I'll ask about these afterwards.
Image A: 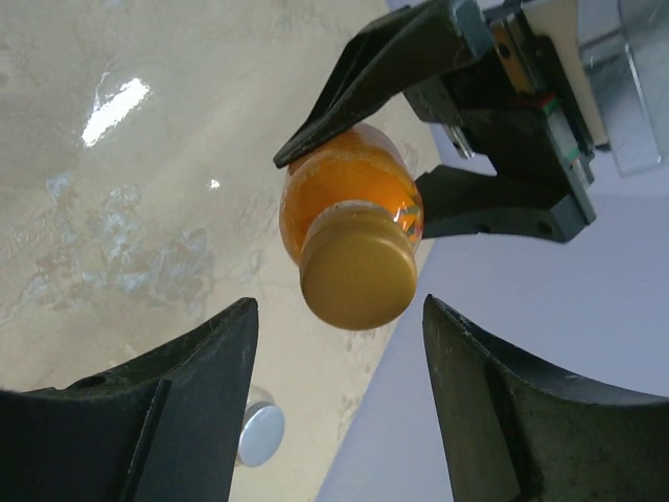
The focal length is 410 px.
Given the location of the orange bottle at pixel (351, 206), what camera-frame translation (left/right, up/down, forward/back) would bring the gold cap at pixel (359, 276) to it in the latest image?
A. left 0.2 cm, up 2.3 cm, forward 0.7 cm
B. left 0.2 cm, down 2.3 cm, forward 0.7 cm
A
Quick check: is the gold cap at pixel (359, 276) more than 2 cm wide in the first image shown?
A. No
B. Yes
B
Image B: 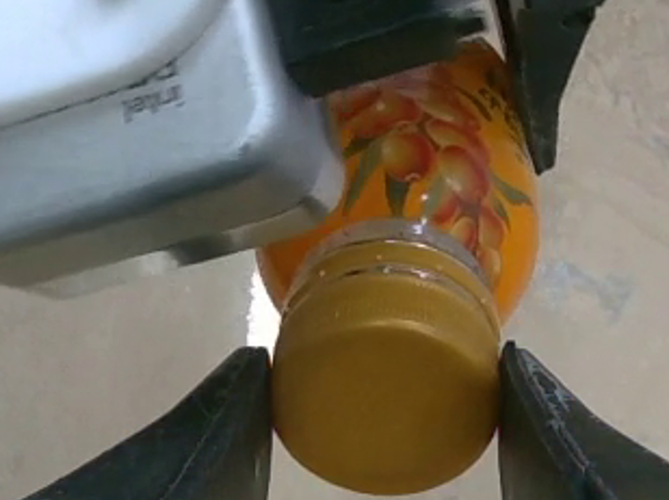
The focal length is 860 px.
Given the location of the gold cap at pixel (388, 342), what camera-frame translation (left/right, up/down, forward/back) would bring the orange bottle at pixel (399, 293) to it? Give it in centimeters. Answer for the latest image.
Left 0.2 cm, down 0.8 cm, back 0.3 cm
